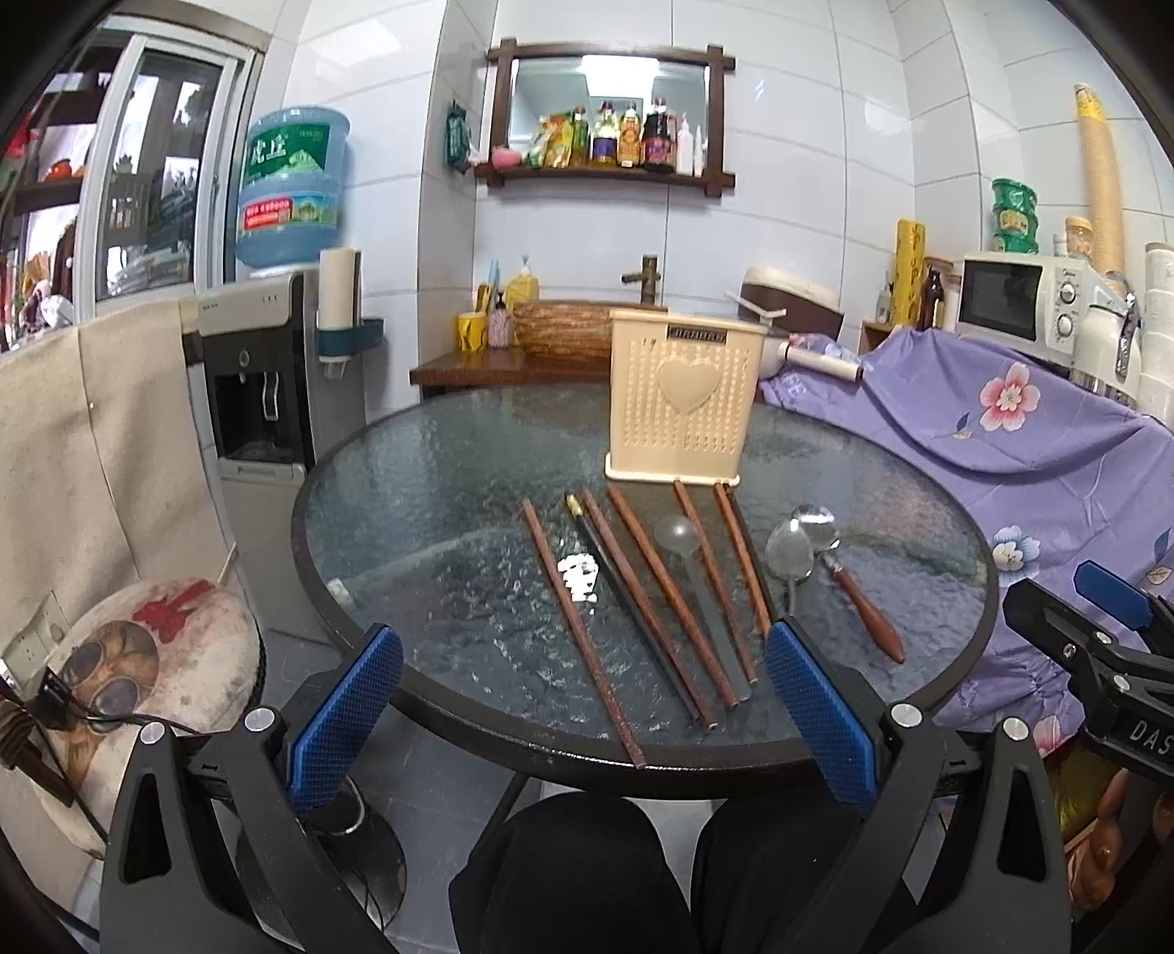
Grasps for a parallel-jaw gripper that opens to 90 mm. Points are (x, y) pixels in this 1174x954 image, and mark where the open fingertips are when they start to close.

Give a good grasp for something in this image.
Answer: [[836, 635], [911, 636]]

